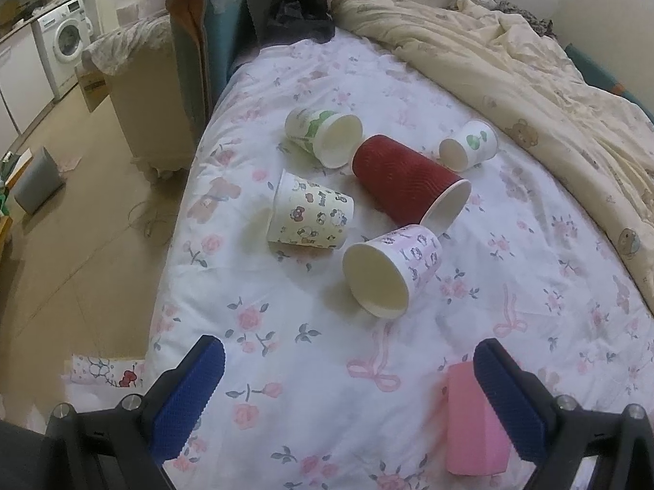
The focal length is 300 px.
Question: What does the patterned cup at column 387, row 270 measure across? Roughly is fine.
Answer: Close to 6 cm.

